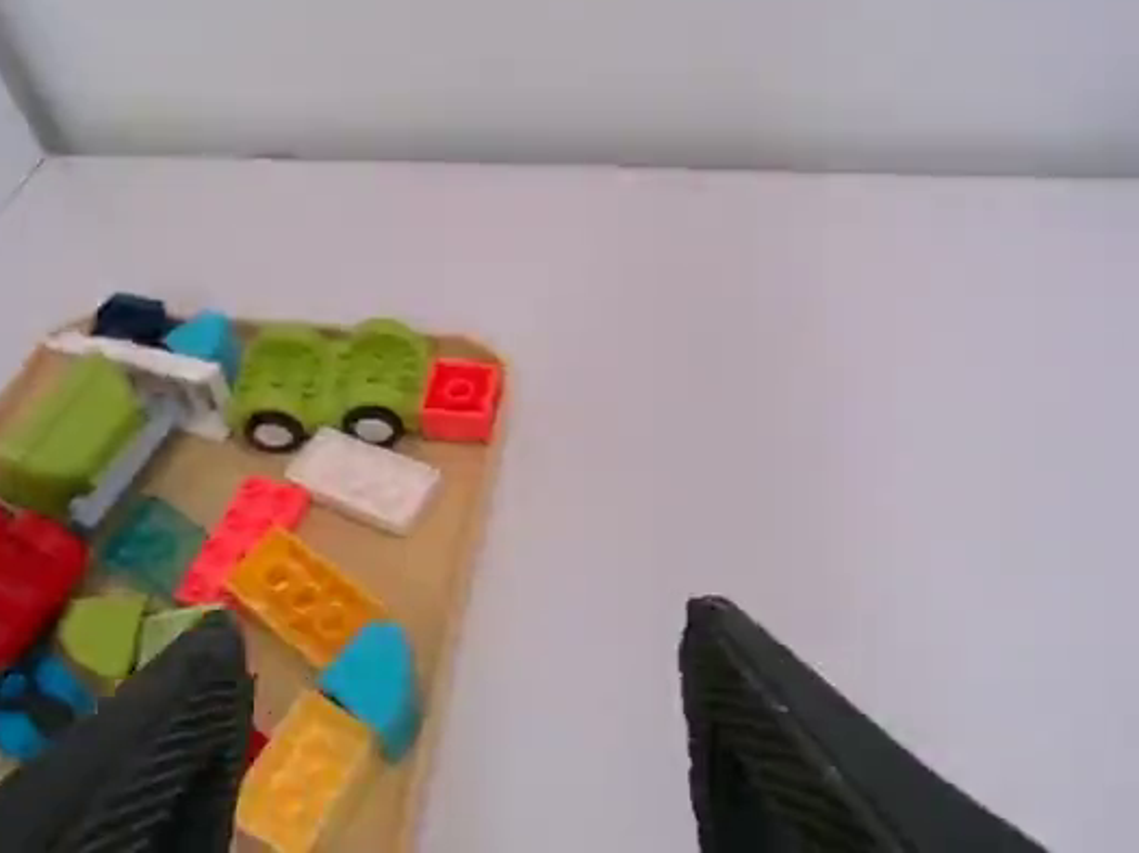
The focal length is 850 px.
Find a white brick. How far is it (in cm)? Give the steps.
Position in the image: (363, 480)
Endpoints: (347, 515), (372, 447)
Size in pixels = sqrt((372 - 347)**2 + (515 - 447)**2) = 72 px
Physical size ~ 3.3 cm
Distance = focal length * physical size / size in pixels = 850 * 3.3 / 72 = 39.0 cm
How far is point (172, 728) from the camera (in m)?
0.072
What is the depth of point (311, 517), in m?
0.382
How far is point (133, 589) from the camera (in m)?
0.362
